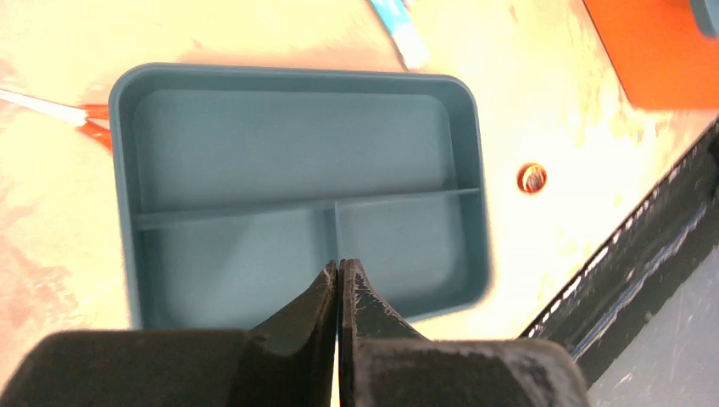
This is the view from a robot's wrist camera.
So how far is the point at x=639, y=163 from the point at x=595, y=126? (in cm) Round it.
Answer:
approx 7 centimetres
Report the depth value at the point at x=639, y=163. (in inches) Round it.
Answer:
I'd estimate 14 inches.
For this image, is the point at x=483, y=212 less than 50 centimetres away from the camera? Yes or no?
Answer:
Yes
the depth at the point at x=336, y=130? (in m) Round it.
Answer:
About 0.25 metres.
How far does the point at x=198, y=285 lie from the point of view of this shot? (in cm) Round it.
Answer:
Roughly 22 centimetres.
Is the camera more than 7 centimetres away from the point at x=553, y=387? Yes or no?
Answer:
No
